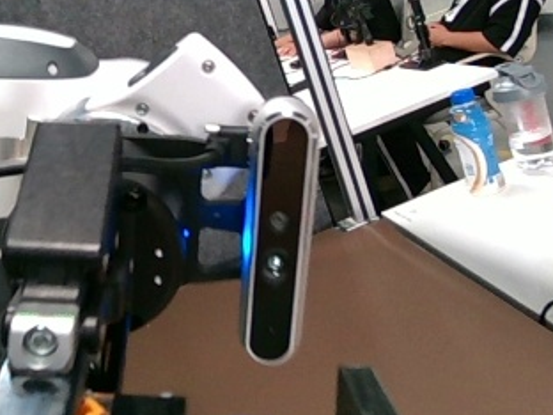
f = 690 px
d(the surface at (534, 362), the surface at (399, 96)) = 149 cm
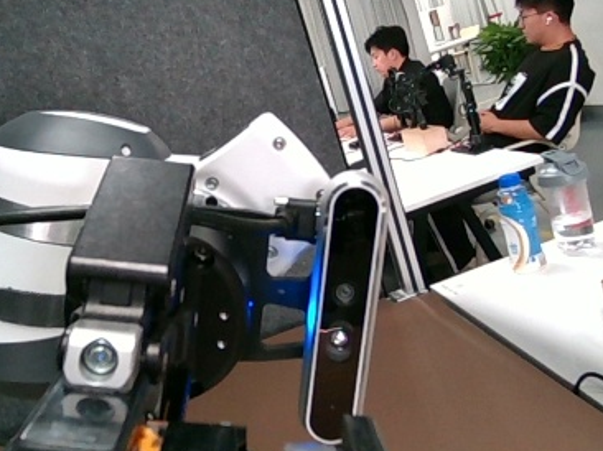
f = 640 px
d(the surface at (420, 134), the surface at (369, 106)) = 151 cm
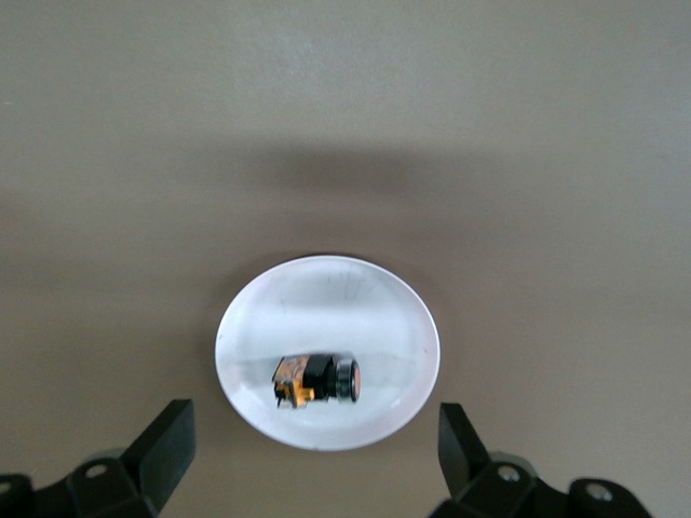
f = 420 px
d(the surface at (270, 313), the surface at (131, 56)) = 21 cm
